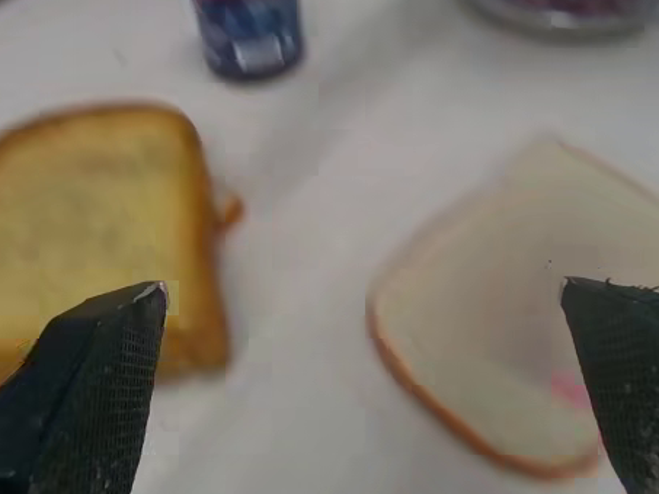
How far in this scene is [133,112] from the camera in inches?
10.20

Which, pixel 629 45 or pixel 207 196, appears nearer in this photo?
pixel 207 196

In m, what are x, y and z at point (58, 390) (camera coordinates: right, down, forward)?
(-0.031, 0.016, 0.064)

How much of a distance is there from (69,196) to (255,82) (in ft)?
0.423

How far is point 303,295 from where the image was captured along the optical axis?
22.7 cm

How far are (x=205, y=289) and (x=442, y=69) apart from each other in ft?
0.627

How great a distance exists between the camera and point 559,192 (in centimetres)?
23.9

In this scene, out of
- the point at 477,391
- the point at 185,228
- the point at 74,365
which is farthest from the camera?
the point at 185,228

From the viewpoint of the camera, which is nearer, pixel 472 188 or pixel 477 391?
pixel 477 391

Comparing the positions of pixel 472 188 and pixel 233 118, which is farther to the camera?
pixel 233 118

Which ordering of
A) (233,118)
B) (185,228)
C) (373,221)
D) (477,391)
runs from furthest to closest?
(233,118)
(373,221)
(185,228)
(477,391)

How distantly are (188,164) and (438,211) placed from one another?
0.108 m

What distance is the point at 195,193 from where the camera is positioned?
0.227 m

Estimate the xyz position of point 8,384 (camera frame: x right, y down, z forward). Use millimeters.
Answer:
(-37, 16, 65)

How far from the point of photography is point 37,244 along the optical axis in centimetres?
21.1

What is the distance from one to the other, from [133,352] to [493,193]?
0.190 meters

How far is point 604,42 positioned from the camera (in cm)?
31.8

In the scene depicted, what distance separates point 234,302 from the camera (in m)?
0.227

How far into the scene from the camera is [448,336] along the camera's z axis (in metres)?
0.199

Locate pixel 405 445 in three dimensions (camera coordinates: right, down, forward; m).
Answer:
(0.025, 0.065, 0.188)

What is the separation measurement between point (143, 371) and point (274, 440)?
0.367 feet

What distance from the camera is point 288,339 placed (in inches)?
8.46

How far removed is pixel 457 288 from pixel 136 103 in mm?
167
